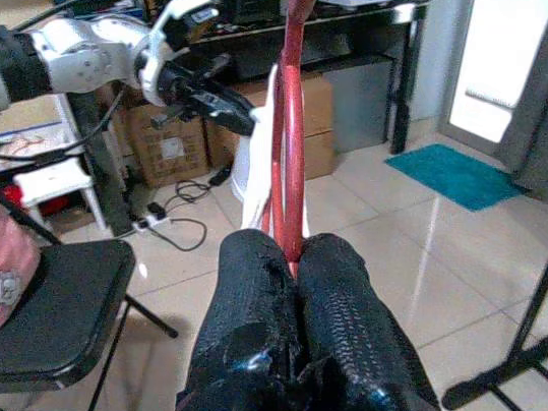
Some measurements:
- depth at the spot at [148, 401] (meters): 0.996
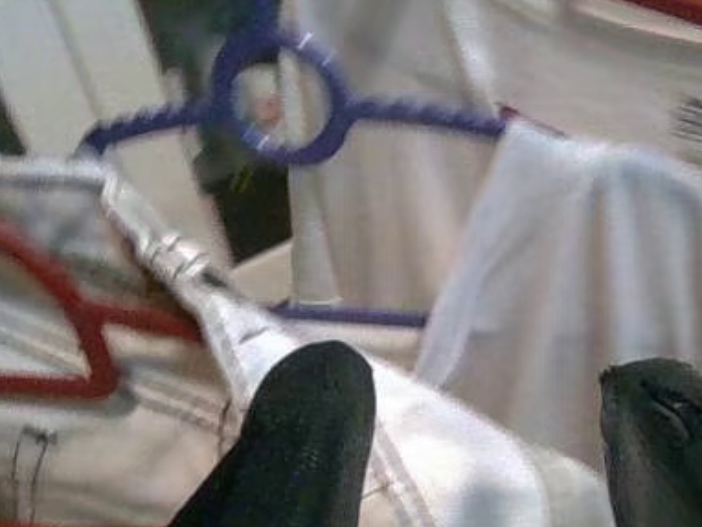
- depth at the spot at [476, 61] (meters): 0.334
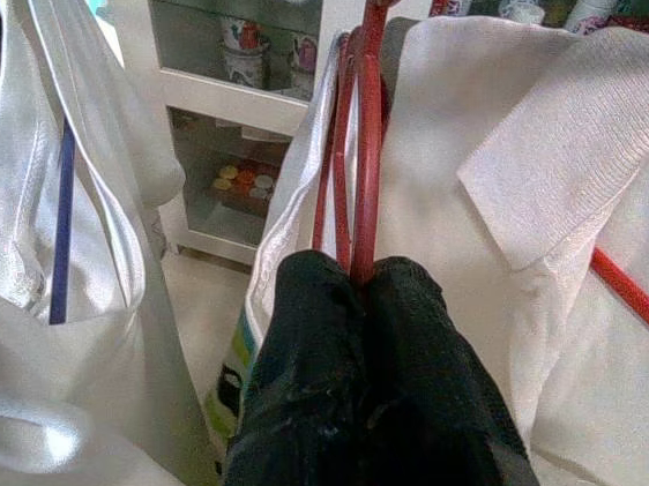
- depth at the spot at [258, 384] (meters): 0.064
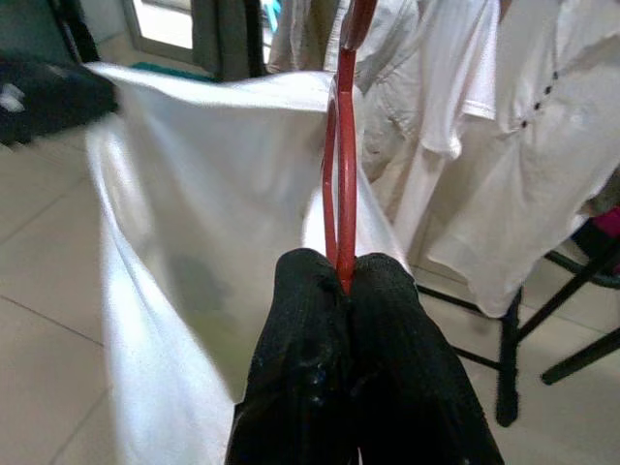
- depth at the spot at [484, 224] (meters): 0.699
